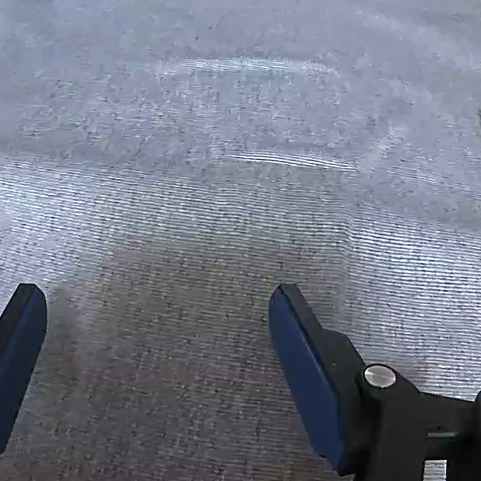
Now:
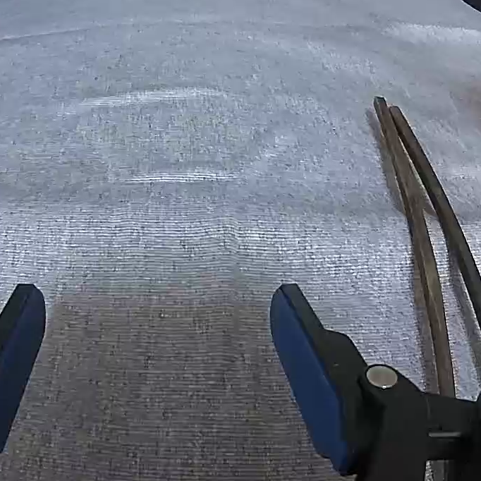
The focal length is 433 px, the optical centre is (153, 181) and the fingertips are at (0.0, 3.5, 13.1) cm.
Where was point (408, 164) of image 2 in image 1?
out of view
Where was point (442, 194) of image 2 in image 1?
out of view
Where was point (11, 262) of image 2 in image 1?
[98, 238]
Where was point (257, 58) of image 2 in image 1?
[366, 37]
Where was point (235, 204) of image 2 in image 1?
[351, 199]
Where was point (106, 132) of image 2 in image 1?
[209, 99]
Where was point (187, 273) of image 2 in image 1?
[294, 273]
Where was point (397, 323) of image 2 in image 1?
out of view
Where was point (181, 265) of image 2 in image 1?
[289, 263]
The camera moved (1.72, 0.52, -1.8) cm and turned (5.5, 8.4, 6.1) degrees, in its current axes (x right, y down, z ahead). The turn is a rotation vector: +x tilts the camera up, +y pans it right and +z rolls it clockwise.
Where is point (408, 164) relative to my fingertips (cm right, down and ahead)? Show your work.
In image 1: out of view, so can't triangulate
Estimated depth ~ 17.3 cm
Right of the camera ~ 11.6 cm
Down from the camera ~ -0.8 cm
From the fingertips = (right, down, depth) - fingertips = (11.6, -0.8, 17.3) - (0.0, 3.5, 13.1) = (11.6, -4.3, 4.2) cm
Between the fingers? no
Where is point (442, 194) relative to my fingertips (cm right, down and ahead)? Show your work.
In image 1: out of view, so can't triangulate
Estimated depth ~ 15.3 cm
Right of the camera ~ 12.2 cm
Down from the camera ~ 0.5 cm
From the fingertips = (right, down, depth) - fingertips = (12.2, 0.5, 15.3) - (0.0, 3.5, 13.1) = (12.2, -3.0, 2.2) cm
Between the fingers? no
